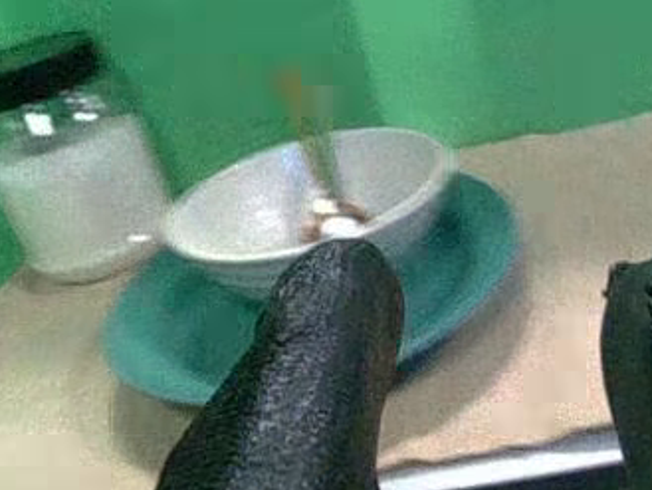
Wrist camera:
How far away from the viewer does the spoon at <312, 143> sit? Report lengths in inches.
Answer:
20.0 inches.
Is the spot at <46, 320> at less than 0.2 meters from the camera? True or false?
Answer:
False.
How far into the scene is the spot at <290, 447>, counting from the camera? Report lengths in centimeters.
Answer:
6.5 centimeters.
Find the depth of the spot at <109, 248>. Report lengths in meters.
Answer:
0.570 meters.
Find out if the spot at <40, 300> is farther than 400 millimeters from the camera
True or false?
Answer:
True.
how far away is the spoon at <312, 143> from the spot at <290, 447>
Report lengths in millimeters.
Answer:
449 millimeters.
